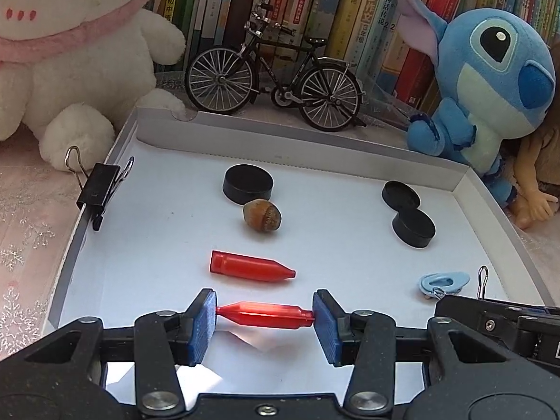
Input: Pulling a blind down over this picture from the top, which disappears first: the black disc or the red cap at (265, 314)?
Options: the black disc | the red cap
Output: the black disc
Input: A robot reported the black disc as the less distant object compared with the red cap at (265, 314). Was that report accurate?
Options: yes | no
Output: no
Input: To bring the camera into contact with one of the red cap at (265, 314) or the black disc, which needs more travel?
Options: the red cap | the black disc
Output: the black disc
